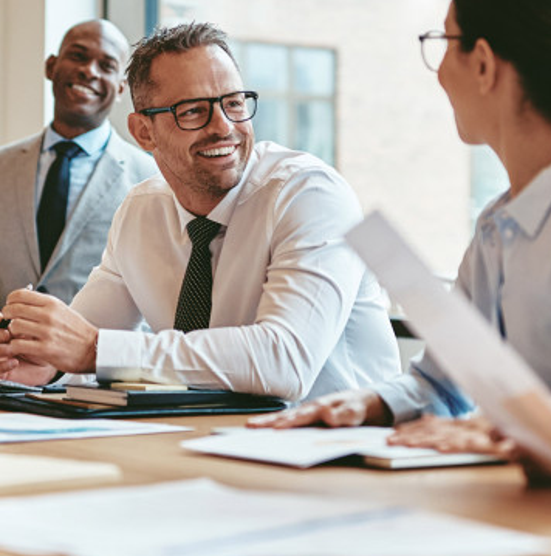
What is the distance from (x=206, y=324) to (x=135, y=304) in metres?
0.34

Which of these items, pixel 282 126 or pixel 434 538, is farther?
pixel 282 126

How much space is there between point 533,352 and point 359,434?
0.26 metres

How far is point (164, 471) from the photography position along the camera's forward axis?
4.85ft

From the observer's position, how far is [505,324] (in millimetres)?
1906

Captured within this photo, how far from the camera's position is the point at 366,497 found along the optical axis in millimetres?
1306

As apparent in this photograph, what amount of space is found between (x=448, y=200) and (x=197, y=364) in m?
1.86

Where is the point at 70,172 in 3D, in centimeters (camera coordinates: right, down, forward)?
(-61, -31, 420)

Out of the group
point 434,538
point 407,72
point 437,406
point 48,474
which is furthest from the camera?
point 407,72

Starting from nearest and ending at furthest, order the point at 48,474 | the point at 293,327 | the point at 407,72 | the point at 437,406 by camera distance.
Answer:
1. the point at 48,474
2. the point at 437,406
3. the point at 293,327
4. the point at 407,72

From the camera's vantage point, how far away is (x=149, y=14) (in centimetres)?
497

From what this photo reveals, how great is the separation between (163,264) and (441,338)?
5.66ft

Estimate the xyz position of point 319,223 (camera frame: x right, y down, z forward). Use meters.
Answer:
(0.08, -0.10, 2.56)

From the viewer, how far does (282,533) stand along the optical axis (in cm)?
107

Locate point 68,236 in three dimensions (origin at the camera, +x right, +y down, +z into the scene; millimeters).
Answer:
(-605, -123, 4134)

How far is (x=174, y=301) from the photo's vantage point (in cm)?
280

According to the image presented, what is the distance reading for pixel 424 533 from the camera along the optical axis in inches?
42.9

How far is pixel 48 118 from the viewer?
498cm

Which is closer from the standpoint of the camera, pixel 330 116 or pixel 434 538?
pixel 434 538

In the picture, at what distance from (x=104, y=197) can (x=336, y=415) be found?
240 centimetres

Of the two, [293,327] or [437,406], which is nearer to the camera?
[437,406]

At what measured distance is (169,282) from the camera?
2815mm

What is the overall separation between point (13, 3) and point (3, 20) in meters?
0.08
